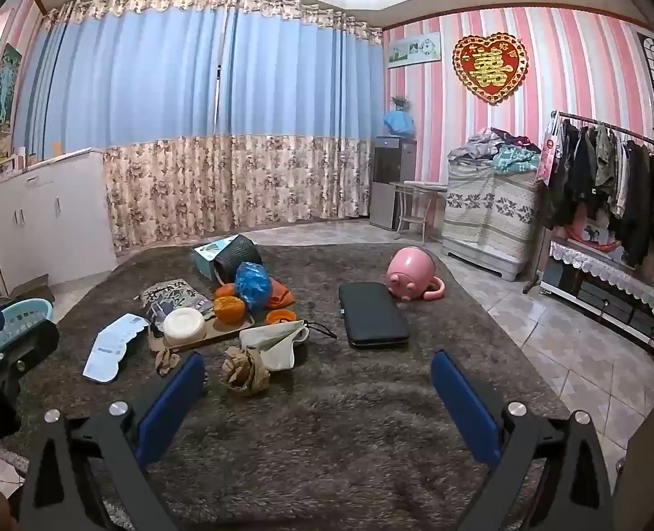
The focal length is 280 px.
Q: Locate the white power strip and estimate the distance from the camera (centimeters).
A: no white power strip in this image
Q: Estimate depth: the black case. Measure in centimeters. Number only.
A: 37.3
Q: cream cloth bag visible? Answer yes or no.
A: yes
Q: closer one? the crumpled blue plastic bag near (252, 283) / the spot at pixel (242, 152)
A: crumpled blue plastic bag near (252, 283)
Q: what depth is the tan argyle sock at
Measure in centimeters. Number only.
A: tan argyle sock not visible
Q: Point to a pink pig toy.
A: (411, 274)
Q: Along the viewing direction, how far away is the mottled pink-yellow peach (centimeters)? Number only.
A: no mottled pink-yellow peach in view
